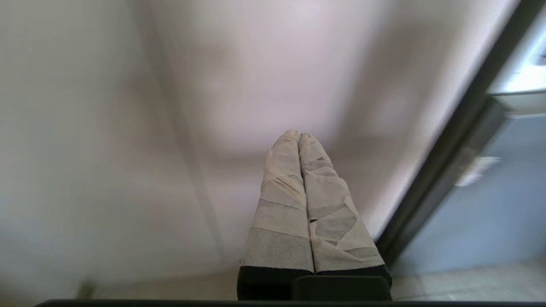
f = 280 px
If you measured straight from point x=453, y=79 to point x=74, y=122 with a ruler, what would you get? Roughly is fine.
Approximately 70 centimetres.
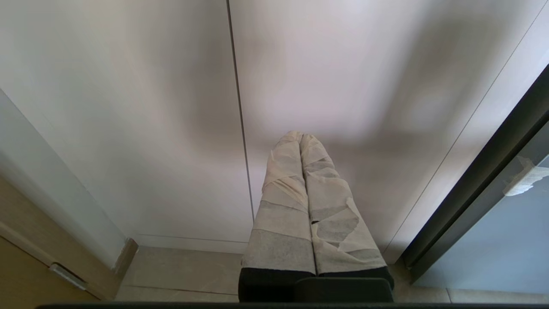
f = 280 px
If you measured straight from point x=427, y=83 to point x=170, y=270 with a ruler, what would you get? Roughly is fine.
Approximately 104 centimetres.
